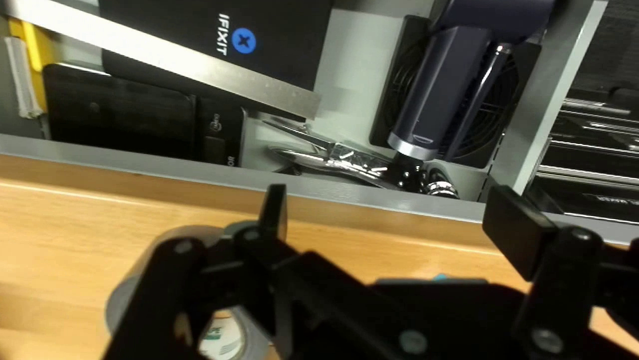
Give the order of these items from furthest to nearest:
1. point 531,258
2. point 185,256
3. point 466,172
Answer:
point 466,172, point 531,258, point 185,256

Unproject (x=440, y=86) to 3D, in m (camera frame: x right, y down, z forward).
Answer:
(0.109, -0.083, 0.337)

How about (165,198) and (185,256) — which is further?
(165,198)

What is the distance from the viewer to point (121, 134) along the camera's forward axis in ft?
1.232

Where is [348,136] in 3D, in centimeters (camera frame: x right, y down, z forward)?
(2.9, -4.5, 41.1)

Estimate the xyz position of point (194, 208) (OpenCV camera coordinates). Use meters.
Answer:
(-0.086, 0.022, 0.244)

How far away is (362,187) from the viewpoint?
31.1 centimetres

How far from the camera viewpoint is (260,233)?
0.383ft

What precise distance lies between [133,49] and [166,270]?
0.293m

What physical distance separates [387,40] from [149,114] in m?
0.249

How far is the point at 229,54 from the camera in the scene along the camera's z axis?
0.331m

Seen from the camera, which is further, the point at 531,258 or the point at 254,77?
the point at 254,77

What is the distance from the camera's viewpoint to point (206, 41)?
0.326 meters

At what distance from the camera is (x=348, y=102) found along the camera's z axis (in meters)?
0.393

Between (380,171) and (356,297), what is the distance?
1.100 feet

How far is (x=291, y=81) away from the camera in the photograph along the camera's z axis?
34.2 cm

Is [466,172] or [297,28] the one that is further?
[466,172]

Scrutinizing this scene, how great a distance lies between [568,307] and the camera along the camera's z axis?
79 millimetres

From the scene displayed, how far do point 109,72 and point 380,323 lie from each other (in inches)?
14.68

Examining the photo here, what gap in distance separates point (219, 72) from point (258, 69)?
35 mm

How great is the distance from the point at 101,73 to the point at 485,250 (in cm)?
37.1

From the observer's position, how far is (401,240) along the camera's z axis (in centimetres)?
25.5

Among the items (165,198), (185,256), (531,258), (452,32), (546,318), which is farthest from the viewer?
(452,32)
